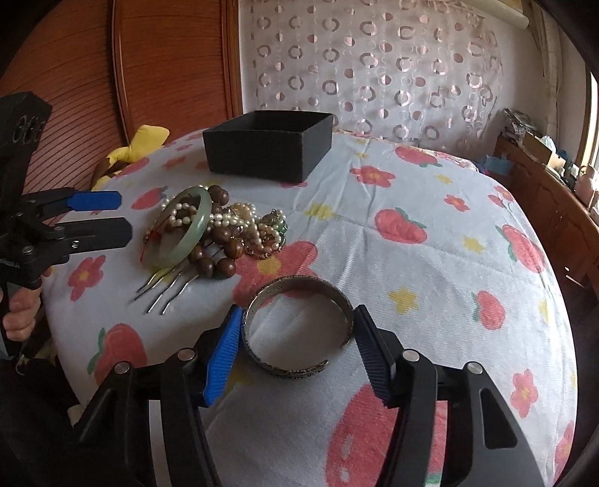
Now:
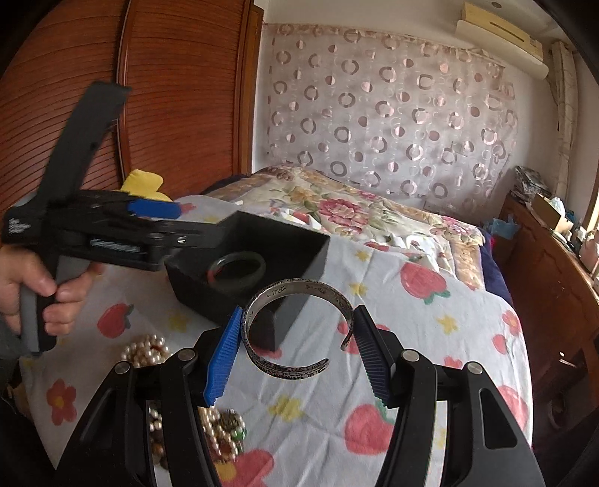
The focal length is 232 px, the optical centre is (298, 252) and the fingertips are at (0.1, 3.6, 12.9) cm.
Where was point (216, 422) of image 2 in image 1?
[259, 221]
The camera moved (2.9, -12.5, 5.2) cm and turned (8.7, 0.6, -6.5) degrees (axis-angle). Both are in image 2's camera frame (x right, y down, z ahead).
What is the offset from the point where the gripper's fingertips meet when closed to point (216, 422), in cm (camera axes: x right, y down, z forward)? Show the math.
Match in image 1: (259, 221)
Lens distortion: too large to triangulate
Depth by eye ≈ 12.8 cm
Right of the camera ≈ -6.0 cm
Down from the camera ≈ 12.4 cm
Offset = (right, down, depth) − fingertips = (-6.0, 12.4, 12.8) − (0.1, 3.6, 12.9) = (-6.1, 8.8, -0.1) cm
Between the fingers? no
